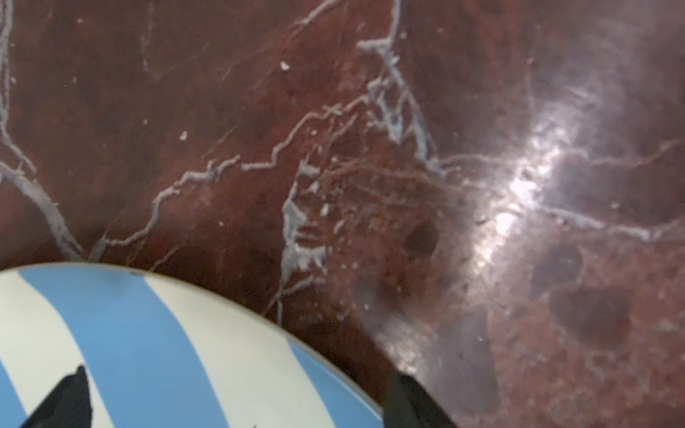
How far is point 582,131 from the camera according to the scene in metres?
0.107

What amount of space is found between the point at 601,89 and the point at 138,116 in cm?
10.3

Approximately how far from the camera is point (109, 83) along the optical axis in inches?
4.16

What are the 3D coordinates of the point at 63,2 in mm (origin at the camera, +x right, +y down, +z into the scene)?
(-70, -50, 99)

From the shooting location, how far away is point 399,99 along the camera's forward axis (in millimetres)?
106

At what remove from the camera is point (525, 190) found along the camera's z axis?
11.2 cm

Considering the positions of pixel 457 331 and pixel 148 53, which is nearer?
pixel 148 53

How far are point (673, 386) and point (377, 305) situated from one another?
62 millimetres

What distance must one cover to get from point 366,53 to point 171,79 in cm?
4.7

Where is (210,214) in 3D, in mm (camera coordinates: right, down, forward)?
(-34, 0, 116)

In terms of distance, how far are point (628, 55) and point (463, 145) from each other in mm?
34

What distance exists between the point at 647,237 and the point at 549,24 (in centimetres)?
4.6

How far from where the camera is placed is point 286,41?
0.102 metres

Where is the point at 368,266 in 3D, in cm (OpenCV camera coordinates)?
(0.5, 1.1, 11.9)

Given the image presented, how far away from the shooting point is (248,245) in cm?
11.9

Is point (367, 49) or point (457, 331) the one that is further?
point (457, 331)

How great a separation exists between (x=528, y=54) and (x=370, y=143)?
3.6 centimetres

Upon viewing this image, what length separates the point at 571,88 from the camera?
10.5cm

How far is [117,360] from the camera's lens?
12.3 cm

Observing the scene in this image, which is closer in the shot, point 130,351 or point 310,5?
point 310,5

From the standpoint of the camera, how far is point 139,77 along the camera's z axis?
0.344ft
